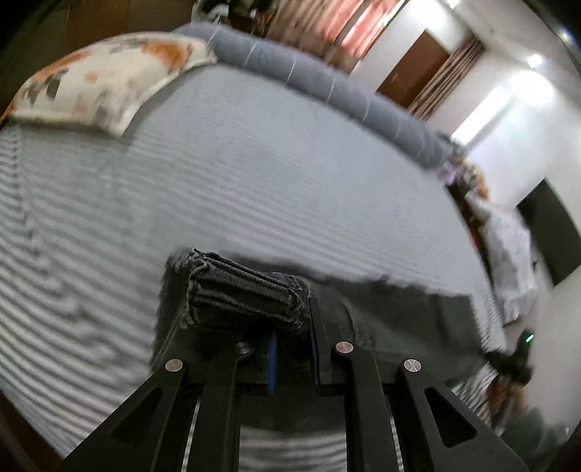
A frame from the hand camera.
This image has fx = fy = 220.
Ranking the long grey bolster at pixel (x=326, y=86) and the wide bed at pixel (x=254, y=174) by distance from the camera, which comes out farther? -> long grey bolster
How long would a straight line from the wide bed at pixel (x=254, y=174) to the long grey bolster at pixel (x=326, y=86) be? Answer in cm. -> 71.9
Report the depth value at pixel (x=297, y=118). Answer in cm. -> 56.8
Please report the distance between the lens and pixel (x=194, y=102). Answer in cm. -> 39.1
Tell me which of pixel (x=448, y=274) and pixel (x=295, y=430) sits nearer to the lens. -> pixel (x=295, y=430)
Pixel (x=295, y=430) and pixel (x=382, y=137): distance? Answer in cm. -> 113.6
